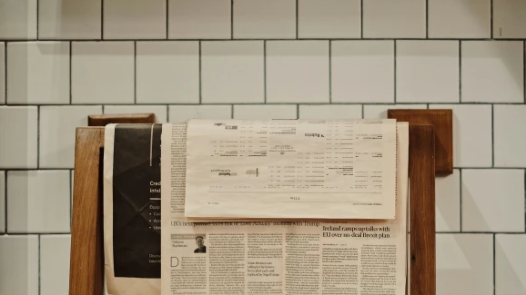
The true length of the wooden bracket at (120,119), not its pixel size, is 0.11 m.
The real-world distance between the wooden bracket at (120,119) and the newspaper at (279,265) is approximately 0.41 m.
